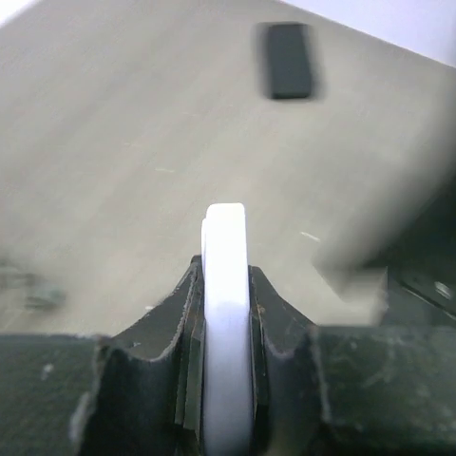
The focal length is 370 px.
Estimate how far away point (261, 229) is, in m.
0.415
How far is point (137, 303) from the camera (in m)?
0.379
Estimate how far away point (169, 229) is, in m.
0.417
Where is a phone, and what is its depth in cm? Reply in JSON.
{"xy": [289, 61], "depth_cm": 52.1}
